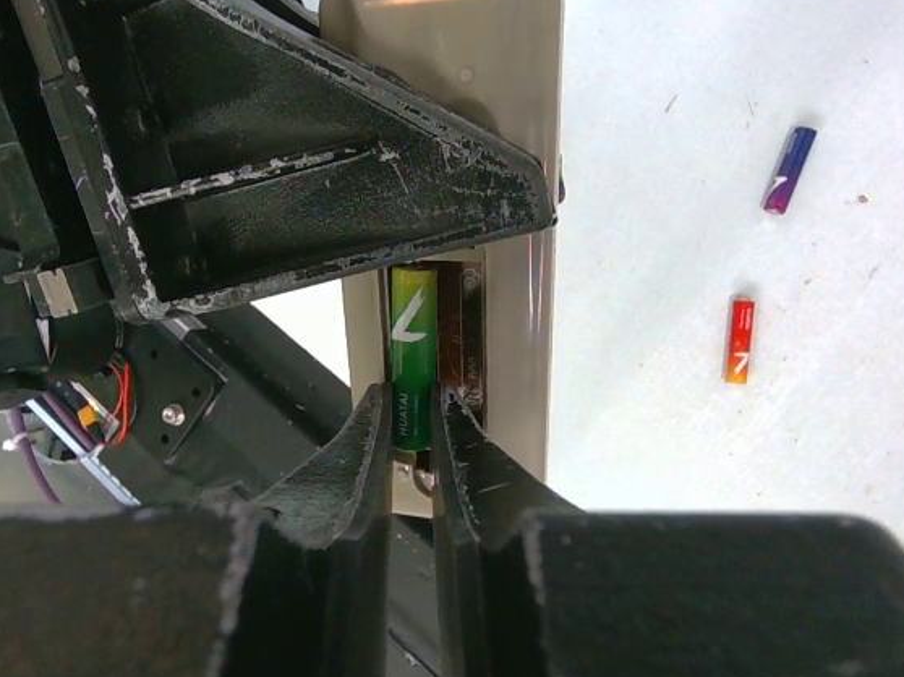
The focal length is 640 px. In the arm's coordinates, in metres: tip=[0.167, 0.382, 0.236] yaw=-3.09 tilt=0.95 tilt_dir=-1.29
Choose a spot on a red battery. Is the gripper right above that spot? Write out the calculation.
Red battery: at (742, 310)
Spot straight below the gripper: (411, 398)
Error right in the image ~ 0.107 m
Error up in the image ~ 0.030 m
Image right, in the arm's axes = (cos(yaw), sin(yaw)) = (cos(-3.09), sin(-3.09)) = (-0.999, -0.052)
Image up, in the arm's axes = (-sin(yaw), cos(yaw)) = (0.052, -0.999)
Move = error right * image right + error up * image up = 0.107 * (-0.999, -0.052) + 0.030 * (0.052, -0.999) = (-0.105, -0.036) m
Goal = tip + move = (0.167, 0.382) + (-0.105, -0.036) = (0.062, 0.346) m
Length of the move = sqrt((-0.105)**2 + (-0.036)**2) = 0.111 m
Lined up (within 0.02 m)? 0.111 >= 0.02, so no
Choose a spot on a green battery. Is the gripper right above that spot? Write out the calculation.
Green battery: at (415, 282)
Spot straight below the gripper: (411, 398)
Error right in the image ~ 0.004 m
Error up in the image ~ 0.026 m
Image right, in the arm's axes = (cos(yaw), sin(yaw)) = (cos(-3.09), sin(-3.09)) = (-0.999, -0.052)
Image up, in the arm's axes = (-sin(yaw), cos(yaw)) = (0.052, -0.999)
Move = error right * image right + error up * image up = 0.004 * (-0.999, -0.052) + 0.026 * (0.052, -0.999) = (-0.003, -0.026) m
Goal = tip + move = (0.167, 0.382) + (-0.003, -0.026) = (0.164, 0.356) m
Length of the move = sqrt((-0.003)**2 + (-0.026)**2) = 0.026 m
Lined up (within 0.02 m)? 0.026 >= 0.02, so no
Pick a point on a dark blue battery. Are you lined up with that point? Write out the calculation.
Dark blue battery: at (801, 143)
Spot straight below the gripper: (411, 398)
Error right in the image ~ 0.134 m
Error up in the image ~ 0.111 m
Image right, in the arm's axes = (cos(yaw), sin(yaw)) = (cos(-3.09), sin(-3.09)) = (-0.999, -0.052)
Image up, in the arm's axes = (-sin(yaw), cos(yaw)) = (0.052, -0.999)
Move = error right * image right + error up * image up = 0.134 * (-0.999, -0.052) + 0.111 * (0.052, -0.999) = (-0.128, -0.118) m
Goal = tip + move = (0.167, 0.382) + (-0.128, -0.118) = (0.039, 0.264) m
Length of the move = sqrt((-0.128)**2 + (-0.118)**2) = 0.174 m
Lined up (within 0.02 m)? 0.174 >= 0.02, so no
